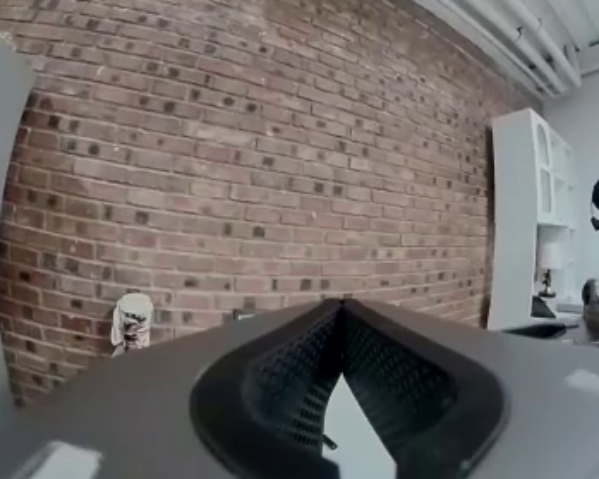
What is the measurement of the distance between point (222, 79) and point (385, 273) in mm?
934

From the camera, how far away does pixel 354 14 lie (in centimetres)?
85.4

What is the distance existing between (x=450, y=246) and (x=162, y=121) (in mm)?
1308

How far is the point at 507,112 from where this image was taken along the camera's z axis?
52.49 inches

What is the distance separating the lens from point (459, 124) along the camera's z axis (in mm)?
1133

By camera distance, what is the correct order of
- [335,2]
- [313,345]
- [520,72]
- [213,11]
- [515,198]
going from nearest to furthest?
[313,345], [213,11], [335,2], [515,198], [520,72]

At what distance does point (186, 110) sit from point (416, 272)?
108.3 cm

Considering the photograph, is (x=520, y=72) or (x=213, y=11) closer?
(x=213, y=11)

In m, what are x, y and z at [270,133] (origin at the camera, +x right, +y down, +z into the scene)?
(-0.103, -0.344, 0.807)

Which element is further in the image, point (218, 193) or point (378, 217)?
point (378, 217)

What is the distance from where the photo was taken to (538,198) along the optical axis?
97.9 cm

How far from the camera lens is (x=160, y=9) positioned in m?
0.61

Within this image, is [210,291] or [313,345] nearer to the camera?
[313,345]

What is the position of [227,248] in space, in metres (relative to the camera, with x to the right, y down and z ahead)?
(-0.220, 0.030, 0.808)

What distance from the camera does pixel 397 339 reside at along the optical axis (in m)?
0.08

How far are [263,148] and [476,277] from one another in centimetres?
129.3

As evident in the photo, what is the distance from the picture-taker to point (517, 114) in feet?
3.32

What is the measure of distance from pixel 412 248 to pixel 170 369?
44.44 inches

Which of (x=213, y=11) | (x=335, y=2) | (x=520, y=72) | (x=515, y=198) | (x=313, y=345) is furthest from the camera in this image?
(x=520, y=72)

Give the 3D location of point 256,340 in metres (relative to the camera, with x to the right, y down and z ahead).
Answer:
(-0.014, 0.033, 0.087)

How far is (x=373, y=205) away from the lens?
38.48 inches

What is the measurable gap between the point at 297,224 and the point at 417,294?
2.143ft

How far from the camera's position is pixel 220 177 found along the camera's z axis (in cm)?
77.3
